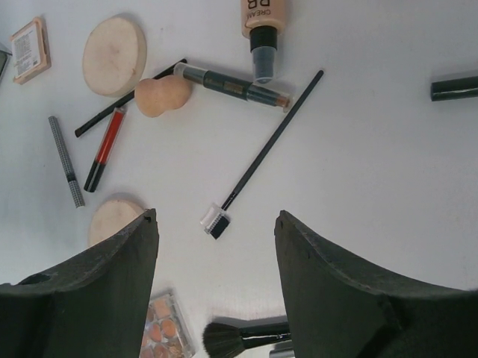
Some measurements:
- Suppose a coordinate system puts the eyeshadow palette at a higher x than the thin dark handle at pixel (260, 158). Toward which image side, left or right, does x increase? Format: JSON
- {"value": "left"}
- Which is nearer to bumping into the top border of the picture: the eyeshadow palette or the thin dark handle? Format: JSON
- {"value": "the thin dark handle"}
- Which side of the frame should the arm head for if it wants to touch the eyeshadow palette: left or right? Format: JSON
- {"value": "left"}
